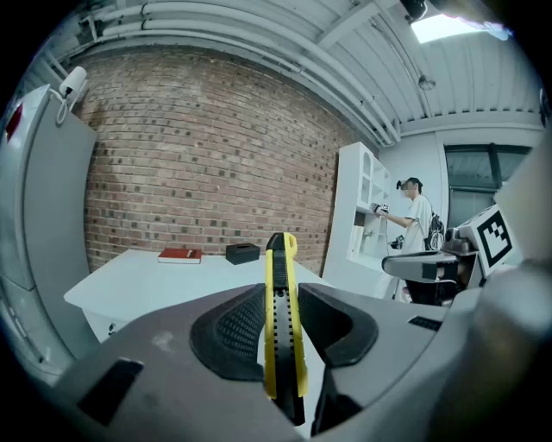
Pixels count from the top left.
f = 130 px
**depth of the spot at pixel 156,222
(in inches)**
Somewhere near 25.6 inches.

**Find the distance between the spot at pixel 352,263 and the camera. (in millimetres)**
The spot at pixel 352,263 sits about 1017 millimetres away.

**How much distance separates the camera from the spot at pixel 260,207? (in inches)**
It's about 38.5 inches away.

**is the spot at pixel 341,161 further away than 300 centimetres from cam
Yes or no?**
No.

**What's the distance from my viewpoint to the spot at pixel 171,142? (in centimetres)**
Its depth is about 62.9 centimetres.

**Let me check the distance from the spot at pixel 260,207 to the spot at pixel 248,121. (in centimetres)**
It comes to 68.3 centimetres.

